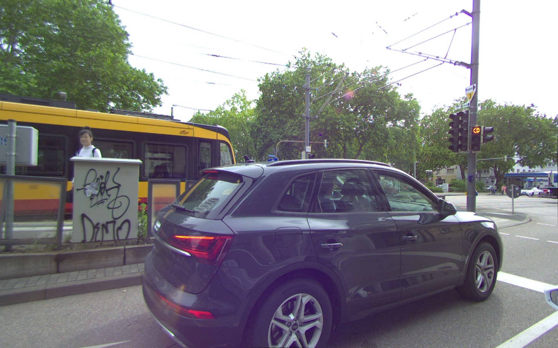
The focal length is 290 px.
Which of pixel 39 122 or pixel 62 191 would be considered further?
pixel 39 122

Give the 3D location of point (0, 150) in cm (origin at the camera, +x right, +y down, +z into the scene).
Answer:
(-352, -30, 358)

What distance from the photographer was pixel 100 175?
13.4ft

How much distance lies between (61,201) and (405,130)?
150 feet

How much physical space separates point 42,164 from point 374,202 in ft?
39.1

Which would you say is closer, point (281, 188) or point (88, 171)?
point (281, 188)

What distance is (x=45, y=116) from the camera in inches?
328

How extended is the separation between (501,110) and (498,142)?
20.9 feet

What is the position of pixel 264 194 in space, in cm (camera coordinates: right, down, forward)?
(-13, 13, 221)

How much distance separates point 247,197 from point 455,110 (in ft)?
34.0

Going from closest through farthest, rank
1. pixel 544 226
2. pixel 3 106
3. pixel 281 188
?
pixel 281 188 < pixel 3 106 < pixel 544 226

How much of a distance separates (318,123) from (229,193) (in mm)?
35875

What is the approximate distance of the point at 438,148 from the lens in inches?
2845

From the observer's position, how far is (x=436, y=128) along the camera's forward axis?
7341cm

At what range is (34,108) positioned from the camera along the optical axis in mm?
8184

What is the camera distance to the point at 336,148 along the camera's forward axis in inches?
2128

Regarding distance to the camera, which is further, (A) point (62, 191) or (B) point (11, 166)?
(A) point (62, 191)

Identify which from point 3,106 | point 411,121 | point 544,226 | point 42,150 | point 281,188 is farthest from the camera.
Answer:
point 411,121

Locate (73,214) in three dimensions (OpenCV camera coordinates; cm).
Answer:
(-284, 51, 390)

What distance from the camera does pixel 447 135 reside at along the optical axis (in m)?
10.2

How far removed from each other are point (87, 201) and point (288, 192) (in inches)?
126

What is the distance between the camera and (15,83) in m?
19.5

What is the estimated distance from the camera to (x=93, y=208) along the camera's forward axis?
158 inches
